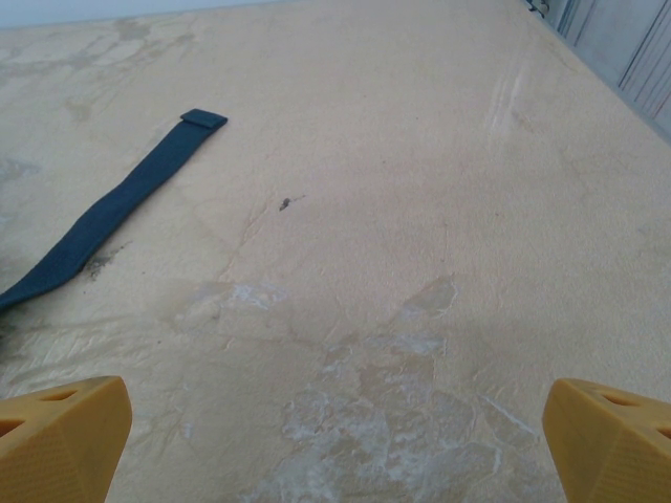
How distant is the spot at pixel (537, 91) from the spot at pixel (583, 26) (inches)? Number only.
7.2

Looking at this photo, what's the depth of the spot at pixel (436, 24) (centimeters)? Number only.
33.2

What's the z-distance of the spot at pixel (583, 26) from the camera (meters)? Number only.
0.381

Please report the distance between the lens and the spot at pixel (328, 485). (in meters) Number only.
0.134

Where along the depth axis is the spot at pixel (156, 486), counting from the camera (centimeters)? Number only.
13.5

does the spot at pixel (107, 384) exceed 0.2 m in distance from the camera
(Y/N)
N

